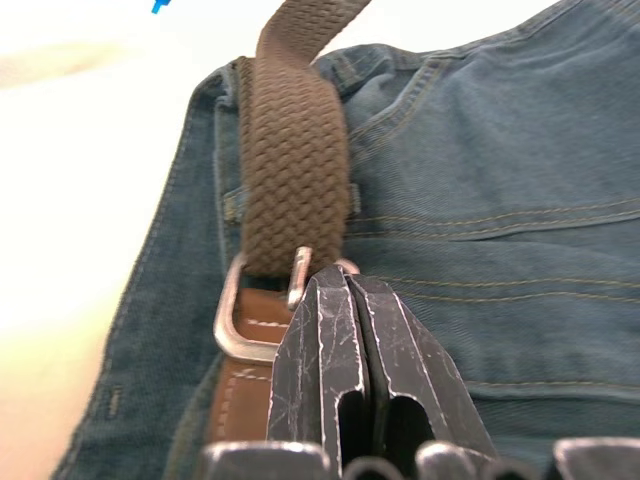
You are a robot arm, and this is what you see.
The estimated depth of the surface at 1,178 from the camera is 18cm.
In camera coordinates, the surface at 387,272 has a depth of 14cm.
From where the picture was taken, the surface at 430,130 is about 19cm away.
